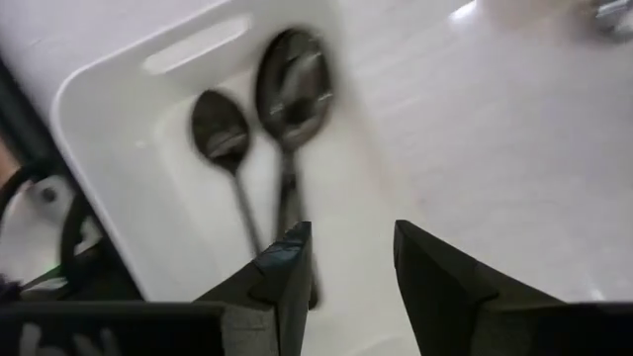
The estimated depth of the thin black utensil at x=221, y=130 from the camera is 8.3 in.
To point right at the thin black utensil at x=221, y=130, I need to shift 3.0 in left and 0.6 in up.
